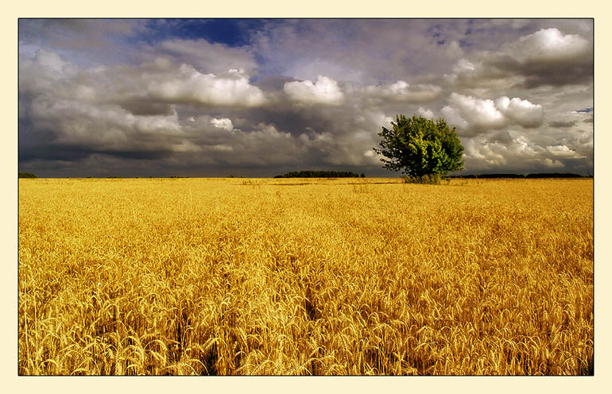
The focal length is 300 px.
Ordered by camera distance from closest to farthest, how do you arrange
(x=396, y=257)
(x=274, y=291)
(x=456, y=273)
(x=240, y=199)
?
(x=274, y=291), (x=456, y=273), (x=396, y=257), (x=240, y=199)

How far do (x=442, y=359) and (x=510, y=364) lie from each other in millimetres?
639

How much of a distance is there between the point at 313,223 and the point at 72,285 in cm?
649

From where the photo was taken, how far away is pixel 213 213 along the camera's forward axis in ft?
40.1

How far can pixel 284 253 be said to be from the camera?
6211mm

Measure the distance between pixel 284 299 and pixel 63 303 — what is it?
2817 mm

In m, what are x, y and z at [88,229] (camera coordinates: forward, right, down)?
(8.53, -6.16, 0.93)

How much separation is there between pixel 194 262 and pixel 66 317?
6.52 feet

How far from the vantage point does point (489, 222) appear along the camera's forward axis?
34.0 feet

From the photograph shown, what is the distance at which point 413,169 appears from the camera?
1918 inches

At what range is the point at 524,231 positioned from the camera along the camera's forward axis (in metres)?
8.49

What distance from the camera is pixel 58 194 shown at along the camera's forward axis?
2344cm

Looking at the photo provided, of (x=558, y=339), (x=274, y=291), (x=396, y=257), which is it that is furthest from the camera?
(x=396, y=257)

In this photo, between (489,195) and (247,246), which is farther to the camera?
(489,195)

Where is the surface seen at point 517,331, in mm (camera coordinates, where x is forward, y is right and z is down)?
(3320, 2336, 1486)

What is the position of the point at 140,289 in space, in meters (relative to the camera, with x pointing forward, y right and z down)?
(4.29, -2.36, 1.32)

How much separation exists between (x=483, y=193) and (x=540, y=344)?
83.0ft

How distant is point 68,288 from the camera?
4188 millimetres

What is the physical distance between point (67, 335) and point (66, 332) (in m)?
0.27

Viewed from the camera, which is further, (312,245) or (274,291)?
(312,245)

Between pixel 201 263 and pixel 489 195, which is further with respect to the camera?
pixel 489 195

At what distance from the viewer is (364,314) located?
3877mm

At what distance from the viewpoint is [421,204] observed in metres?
15.8
